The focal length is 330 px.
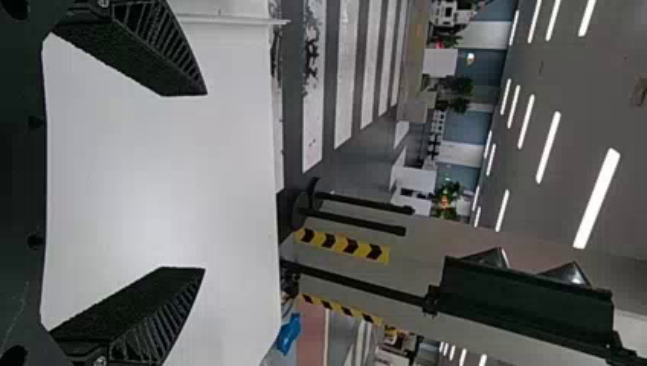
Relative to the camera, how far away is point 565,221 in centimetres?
430.7

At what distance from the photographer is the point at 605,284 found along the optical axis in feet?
7.39

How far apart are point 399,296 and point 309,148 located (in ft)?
4.85

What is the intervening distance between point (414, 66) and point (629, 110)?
3.99 m

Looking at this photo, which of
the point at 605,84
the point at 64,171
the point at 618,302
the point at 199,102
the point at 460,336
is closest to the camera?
the point at 64,171

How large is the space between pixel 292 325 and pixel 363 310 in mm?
643

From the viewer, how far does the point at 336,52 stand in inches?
117.36

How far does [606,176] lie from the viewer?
3.41m

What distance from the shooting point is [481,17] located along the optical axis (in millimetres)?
12898

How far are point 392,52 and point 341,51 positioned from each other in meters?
2.41

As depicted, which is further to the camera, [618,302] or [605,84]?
[605,84]

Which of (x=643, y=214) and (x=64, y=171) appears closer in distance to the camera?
(x=64, y=171)

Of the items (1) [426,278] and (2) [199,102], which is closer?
(2) [199,102]

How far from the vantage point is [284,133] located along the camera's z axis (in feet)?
7.66

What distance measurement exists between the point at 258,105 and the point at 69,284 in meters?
0.40

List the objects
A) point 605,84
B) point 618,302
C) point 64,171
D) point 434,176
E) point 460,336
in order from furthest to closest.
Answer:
1. point 434,176
2. point 605,84
3. point 460,336
4. point 618,302
5. point 64,171

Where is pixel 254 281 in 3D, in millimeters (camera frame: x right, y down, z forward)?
(-152, 219, 722)

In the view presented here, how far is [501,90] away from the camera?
12.87m

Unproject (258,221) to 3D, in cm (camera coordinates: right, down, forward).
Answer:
(-13.6, 8.5, 69.3)

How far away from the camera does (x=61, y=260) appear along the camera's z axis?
1.108ft

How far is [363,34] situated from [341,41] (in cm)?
74.3

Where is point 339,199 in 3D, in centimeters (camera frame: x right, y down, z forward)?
(14.2, 15.7, 296.9)

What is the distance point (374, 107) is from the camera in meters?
4.65
